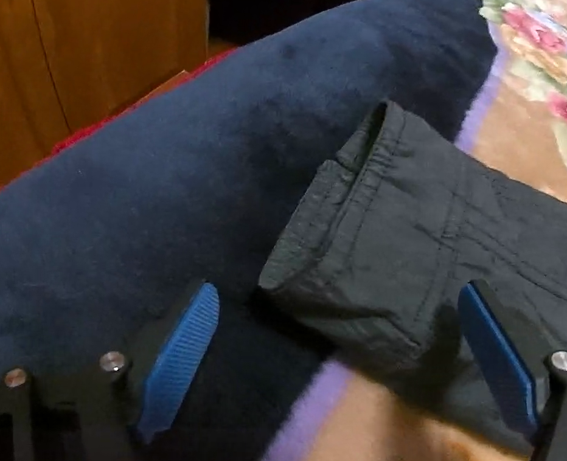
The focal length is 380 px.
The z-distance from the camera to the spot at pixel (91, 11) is 481 millimetres.
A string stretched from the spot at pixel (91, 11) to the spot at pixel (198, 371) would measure 616 millimetres.
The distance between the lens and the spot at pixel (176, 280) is 121 millimetres.
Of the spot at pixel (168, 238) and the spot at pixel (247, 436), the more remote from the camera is the spot at pixel (168, 238).
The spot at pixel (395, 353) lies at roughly 106 millimetres from the camera.
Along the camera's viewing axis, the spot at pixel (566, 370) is 59 millimetres out.
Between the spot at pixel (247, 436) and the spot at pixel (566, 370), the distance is 88 millimetres.
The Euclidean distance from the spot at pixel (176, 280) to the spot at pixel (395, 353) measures 73 millimetres.
